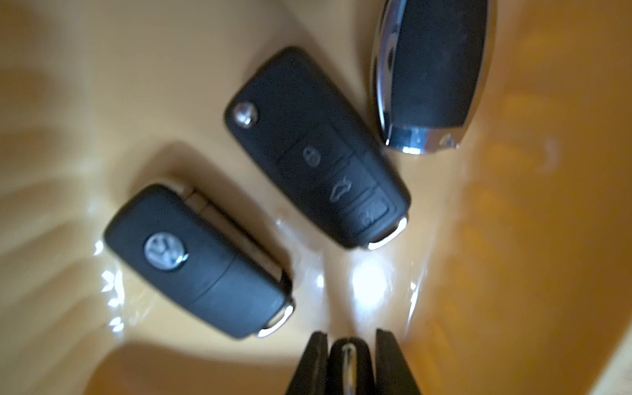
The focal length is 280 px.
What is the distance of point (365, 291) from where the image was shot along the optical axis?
128 mm

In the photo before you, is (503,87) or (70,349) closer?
(503,87)

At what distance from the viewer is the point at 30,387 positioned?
4.04 inches

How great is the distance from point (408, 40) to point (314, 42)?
30mm

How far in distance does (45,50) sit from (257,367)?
0.453 ft

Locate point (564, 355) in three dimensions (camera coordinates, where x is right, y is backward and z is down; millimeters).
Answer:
(68, -70, 40)

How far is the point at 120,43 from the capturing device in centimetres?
9.0

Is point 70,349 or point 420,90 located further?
point 70,349

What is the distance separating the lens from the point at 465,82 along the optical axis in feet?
0.271

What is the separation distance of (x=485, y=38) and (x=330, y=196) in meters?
0.067

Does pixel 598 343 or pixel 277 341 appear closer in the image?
pixel 598 343

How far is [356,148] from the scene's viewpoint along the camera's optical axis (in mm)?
87

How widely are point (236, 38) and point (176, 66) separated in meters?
0.021

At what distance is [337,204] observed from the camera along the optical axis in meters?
0.096

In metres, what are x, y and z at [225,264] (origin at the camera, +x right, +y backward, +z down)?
(-0.032, -0.106, 0.022)

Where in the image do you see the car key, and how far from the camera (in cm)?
(348, 371), 7.6 cm

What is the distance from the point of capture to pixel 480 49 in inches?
3.13

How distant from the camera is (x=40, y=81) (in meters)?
0.085
